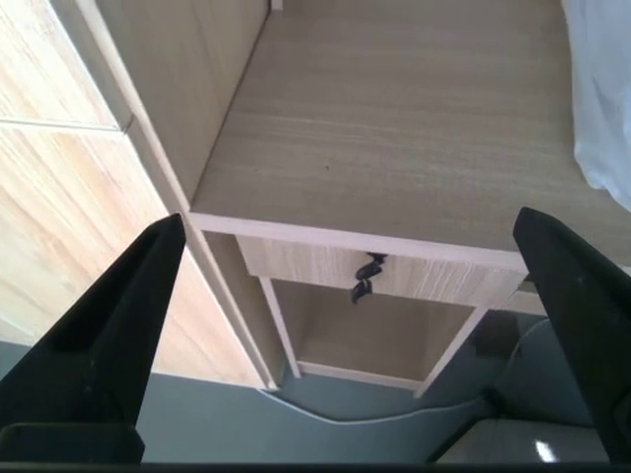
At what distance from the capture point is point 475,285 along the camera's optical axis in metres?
0.459

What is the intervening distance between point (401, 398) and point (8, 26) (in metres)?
0.983

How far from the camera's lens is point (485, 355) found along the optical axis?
1.039m

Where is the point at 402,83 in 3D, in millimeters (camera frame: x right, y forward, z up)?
(99, 484, 172)

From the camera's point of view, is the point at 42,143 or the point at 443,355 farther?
the point at 443,355

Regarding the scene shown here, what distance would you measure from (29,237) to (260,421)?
0.707m

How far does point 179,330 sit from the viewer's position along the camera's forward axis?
2.149 ft

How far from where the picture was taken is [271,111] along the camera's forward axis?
466 mm

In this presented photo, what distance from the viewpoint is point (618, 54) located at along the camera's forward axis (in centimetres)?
35.8

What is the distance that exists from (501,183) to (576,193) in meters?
0.067

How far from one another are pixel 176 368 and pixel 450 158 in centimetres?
70.8

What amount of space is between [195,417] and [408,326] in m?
0.542

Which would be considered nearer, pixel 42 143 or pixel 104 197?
pixel 42 143

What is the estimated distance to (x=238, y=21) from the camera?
0.464 m

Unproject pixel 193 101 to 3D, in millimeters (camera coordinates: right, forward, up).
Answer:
(-108, 381, 120)

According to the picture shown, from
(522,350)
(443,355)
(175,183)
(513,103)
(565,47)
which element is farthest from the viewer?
(522,350)

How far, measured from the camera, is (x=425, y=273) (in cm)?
45.2

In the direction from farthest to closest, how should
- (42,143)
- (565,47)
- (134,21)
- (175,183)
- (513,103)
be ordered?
(565,47) > (513,103) > (175,183) > (42,143) > (134,21)

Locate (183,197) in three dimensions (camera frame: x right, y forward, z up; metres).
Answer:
(-0.120, 0.387, 0.035)

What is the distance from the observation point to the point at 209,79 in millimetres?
411

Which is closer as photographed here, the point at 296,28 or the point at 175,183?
the point at 175,183

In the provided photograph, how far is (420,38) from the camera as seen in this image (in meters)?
0.527

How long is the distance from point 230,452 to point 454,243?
81.8 cm
